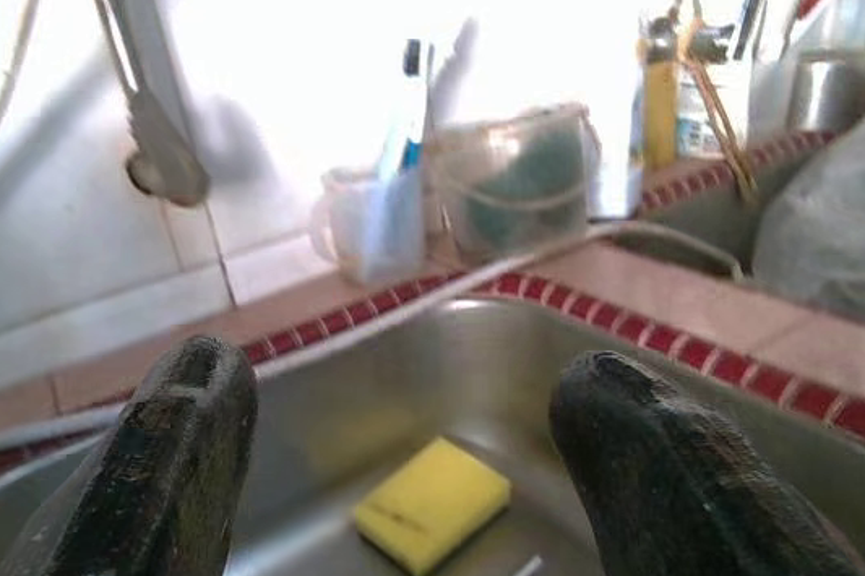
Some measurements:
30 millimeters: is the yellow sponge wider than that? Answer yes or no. Yes.
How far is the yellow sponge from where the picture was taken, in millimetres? 452 millimeters.
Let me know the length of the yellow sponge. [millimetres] 94 millimeters.
